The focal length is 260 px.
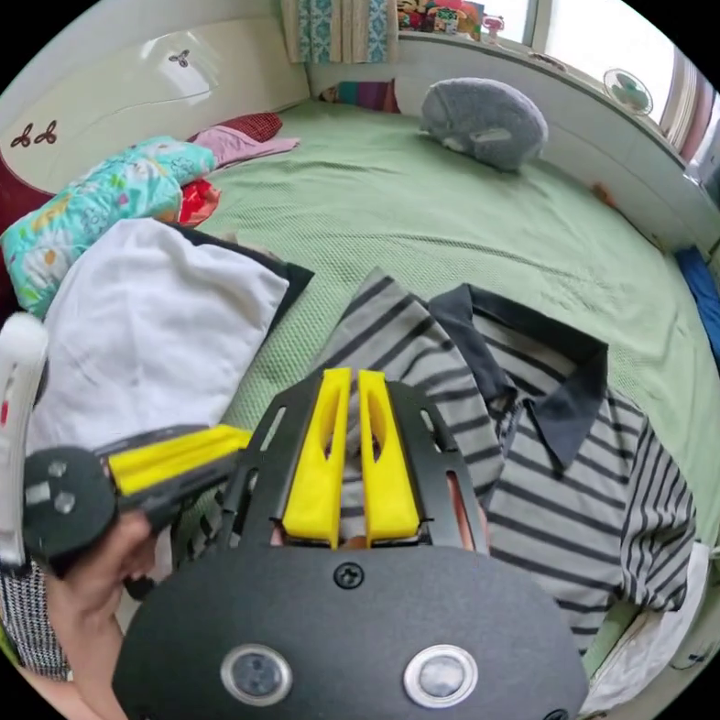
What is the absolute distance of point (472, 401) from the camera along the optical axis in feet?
0.800

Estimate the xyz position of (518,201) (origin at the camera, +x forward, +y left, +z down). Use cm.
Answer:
(50.2, -39.4, -40.6)

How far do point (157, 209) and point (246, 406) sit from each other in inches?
17.08

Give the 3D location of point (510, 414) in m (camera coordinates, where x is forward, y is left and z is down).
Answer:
(0.255, -0.171, 0.059)

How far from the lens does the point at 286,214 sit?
1.399ft

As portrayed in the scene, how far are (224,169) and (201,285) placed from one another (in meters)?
0.622

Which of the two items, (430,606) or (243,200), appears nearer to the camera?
(430,606)

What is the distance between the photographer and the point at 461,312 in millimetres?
297

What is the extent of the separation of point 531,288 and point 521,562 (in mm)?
379

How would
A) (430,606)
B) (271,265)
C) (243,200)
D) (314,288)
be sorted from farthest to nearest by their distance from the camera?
(243,200)
(314,288)
(271,265)
(430,606)

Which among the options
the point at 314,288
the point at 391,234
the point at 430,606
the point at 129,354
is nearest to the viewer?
the point at 430,606

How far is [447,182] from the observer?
504mm

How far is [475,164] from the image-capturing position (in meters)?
0.587

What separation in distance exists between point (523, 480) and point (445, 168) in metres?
0.716

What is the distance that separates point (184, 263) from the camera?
0.694ft

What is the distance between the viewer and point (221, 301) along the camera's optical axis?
224 millimetres

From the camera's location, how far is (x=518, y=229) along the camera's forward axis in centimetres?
43.5

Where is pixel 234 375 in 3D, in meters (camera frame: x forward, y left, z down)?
(0.223, 0.119, 0.012)

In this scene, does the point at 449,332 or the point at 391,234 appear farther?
the point at 391,234

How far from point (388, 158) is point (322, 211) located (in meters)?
0.325

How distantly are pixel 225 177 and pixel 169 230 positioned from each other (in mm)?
503

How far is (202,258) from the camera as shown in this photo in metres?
0.222
